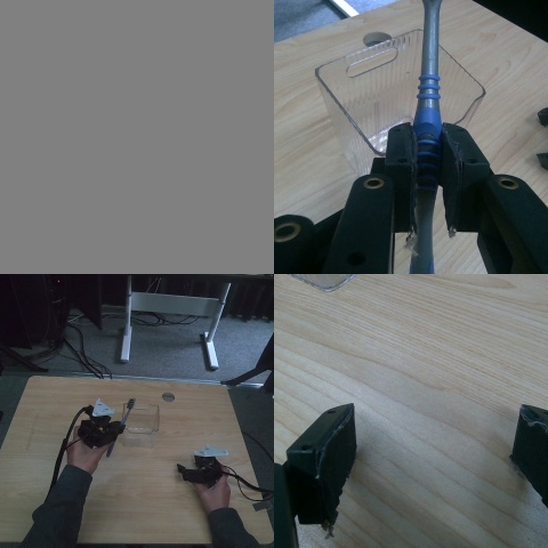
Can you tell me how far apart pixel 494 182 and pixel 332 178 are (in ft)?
0.71

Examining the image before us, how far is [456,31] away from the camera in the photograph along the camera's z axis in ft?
1.48

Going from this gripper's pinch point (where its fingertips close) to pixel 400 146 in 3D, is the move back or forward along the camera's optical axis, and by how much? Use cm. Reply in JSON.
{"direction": "back", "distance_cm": 2.2}

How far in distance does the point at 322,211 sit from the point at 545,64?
408mm

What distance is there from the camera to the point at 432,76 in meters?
0.10

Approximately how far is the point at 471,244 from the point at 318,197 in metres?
0.16

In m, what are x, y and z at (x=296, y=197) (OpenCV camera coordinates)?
(-0.116, 0.060, 0.245)

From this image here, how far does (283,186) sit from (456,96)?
0.20m

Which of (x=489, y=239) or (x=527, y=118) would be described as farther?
(x=527, y=118)

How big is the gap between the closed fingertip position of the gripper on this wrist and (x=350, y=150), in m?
0.14

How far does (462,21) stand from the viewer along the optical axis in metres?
0.47

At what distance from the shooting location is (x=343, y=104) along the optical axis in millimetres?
232

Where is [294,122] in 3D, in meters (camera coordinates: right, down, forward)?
(-0.143, -0.017, 0.297)

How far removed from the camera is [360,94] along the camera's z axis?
0.24 meters

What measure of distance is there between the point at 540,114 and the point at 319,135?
281 millimetres

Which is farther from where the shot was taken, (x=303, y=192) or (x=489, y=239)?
(x=303, y=192)

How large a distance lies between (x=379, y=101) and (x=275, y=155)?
13.1 cm

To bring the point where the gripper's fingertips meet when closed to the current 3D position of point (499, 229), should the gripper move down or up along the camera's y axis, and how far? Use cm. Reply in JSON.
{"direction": "down", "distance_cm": 2.2}

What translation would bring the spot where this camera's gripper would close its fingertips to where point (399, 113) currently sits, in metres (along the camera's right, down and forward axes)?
(-0.021, -0.030, 0.190)

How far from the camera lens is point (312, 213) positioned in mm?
237

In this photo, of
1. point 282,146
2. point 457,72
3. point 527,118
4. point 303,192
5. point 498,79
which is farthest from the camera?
point 498,79

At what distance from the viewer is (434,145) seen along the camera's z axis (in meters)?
0.10

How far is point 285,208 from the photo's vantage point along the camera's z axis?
0.778ft

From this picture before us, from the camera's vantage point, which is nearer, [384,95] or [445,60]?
[445,60]

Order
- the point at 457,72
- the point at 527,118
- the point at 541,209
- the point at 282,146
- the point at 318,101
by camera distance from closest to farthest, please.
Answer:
the point at 541,209 → the point at 457,72 → the point at 282,146 → the point at 318,101 → the point at 527,118

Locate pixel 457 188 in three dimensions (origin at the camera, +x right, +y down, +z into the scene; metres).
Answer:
(0.015, 0.016, 0.079)

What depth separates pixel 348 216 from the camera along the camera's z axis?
60 millimetres
